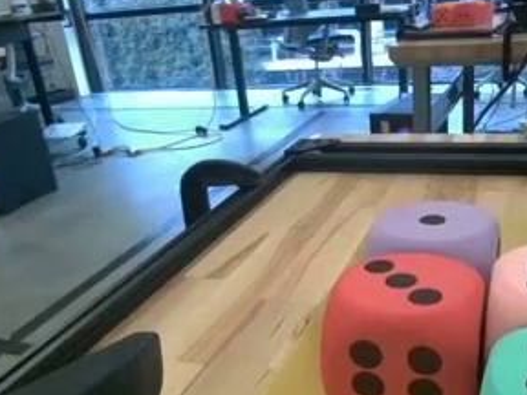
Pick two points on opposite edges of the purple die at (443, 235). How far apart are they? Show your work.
Physical size ≈ 7.8 cm
Endpoints: (376, 222), (498, 246)
Apparent size = sqrt((498 - 376)^2 + (246 - 222)^2) = 124 px
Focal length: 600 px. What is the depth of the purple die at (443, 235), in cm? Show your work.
Distance from the camera = focal length * physical size / apparent size = 600 * 7.8 / 124 = 37.7 cm
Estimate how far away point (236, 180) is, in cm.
68.6
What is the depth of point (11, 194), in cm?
343.4
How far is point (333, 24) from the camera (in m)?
4.403
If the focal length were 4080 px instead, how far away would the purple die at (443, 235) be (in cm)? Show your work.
Distance from the camera = focal length * physical size / apparent size = 4080 * 7.8 / 124 = 256.6 cm
